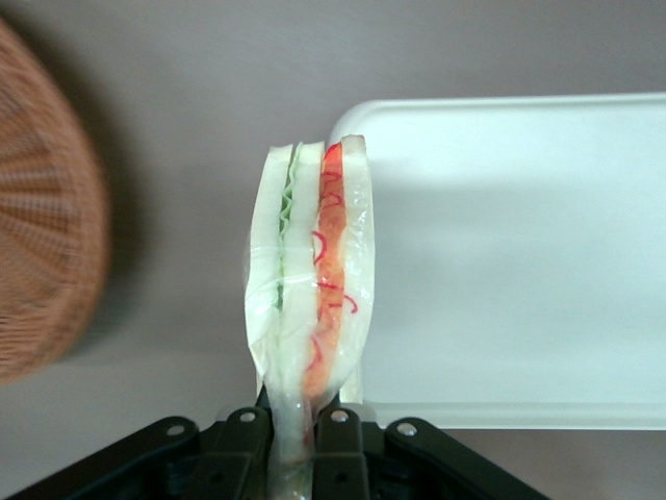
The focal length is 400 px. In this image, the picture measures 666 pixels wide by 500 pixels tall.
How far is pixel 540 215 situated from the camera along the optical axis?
29.6cm

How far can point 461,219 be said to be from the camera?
300mm

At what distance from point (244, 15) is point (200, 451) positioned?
264mm

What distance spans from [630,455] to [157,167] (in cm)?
46.8

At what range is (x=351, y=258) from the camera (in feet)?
0.450

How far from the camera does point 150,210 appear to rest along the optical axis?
307 millimetres

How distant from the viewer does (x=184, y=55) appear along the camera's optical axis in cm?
27.3

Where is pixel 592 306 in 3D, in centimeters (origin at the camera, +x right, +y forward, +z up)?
(20.2, 31.6, -4.0)

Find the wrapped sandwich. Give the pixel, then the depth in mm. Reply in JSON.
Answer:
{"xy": [310, 292], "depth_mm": 132}

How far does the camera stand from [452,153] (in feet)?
0.936

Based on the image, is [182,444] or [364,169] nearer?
[182,444]

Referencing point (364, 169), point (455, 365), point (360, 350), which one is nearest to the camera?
point (360, 350)

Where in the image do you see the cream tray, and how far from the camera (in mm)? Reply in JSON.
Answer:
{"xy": [519, 260], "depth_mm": 307}

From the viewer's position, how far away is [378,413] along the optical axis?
0.356 metres

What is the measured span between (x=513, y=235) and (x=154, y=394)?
334mm

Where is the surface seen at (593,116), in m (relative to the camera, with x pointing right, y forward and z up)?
(0.176, 0.273, 0.095)

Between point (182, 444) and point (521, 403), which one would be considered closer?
point (182, 444)

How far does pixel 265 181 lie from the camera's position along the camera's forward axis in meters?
0.158

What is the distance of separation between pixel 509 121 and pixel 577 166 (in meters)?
0.059

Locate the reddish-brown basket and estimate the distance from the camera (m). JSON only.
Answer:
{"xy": [43, 280], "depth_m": 0.314}
